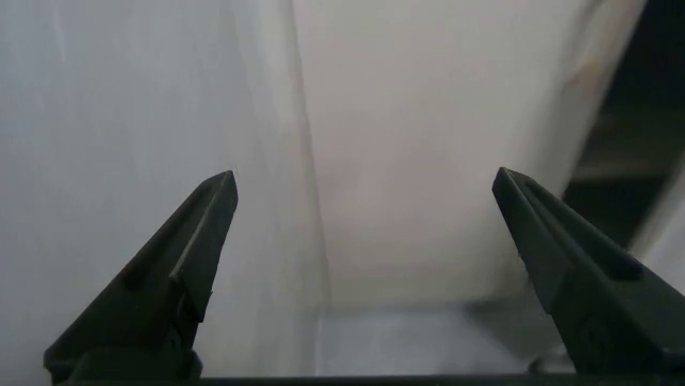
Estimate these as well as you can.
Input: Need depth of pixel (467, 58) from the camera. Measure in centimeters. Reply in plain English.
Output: Roughly 42.3 cm.
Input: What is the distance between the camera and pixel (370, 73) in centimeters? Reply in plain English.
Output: 43.2 cm or so.
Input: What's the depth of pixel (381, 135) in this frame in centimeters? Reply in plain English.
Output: Estimated at 48.6 cm.
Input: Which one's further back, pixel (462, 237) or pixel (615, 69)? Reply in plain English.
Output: Looks like pixel (462, 237).
